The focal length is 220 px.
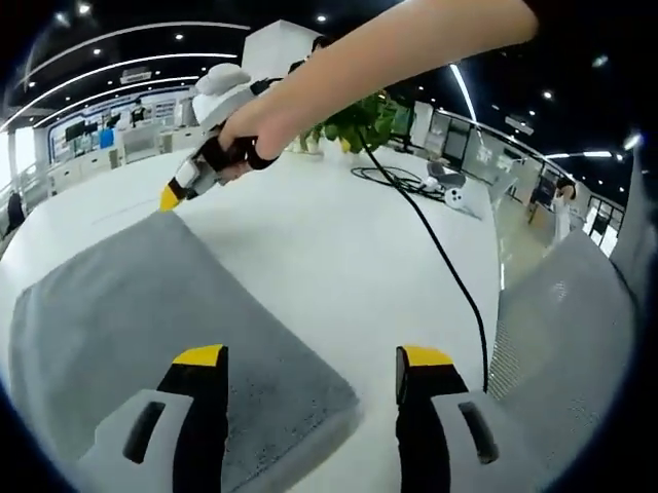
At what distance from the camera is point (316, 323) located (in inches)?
7.01

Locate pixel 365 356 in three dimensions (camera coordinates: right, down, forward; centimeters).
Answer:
(3.5, 8.4, 15.5)

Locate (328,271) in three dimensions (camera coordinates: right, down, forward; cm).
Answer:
(0.8, 2.3, 23.6)

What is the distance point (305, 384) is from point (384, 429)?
2.56 inches

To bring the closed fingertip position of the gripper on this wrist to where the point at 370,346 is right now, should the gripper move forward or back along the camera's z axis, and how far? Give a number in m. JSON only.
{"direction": "forward", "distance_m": 0.040}

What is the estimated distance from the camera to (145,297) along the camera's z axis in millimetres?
159

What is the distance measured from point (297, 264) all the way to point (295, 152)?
675 millimetres

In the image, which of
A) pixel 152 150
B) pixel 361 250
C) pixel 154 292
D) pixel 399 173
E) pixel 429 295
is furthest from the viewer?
pixel 152 150

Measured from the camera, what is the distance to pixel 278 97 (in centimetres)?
14.6

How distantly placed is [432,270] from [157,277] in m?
0.334

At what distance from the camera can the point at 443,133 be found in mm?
4865

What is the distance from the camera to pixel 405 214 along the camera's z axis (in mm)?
414

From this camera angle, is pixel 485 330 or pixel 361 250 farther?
pixel 361 250

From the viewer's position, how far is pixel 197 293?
0.590ft

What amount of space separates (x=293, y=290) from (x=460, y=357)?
0.177 meters

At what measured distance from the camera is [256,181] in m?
0.453

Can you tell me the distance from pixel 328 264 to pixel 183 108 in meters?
3.718

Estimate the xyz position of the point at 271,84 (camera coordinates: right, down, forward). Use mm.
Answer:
(-58, -193, 195)

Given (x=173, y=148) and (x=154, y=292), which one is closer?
(x=154, y=292)

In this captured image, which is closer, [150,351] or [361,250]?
[150,351]

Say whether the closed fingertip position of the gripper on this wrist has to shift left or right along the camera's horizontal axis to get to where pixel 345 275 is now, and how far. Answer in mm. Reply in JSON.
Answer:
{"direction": "right", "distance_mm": 29}

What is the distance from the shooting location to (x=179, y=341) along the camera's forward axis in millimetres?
135

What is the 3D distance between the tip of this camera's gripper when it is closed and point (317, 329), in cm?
5.1

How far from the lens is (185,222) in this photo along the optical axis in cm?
28.0

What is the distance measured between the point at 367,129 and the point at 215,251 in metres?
0.564

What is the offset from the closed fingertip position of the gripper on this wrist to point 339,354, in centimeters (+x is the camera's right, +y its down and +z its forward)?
(1.7, 3.1, 3.1)

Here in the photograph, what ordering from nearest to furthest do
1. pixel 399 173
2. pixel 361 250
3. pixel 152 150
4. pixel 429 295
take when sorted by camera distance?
pixel 429 295 → pixel 361 250 → pixel 399 173 → pixel 152 150
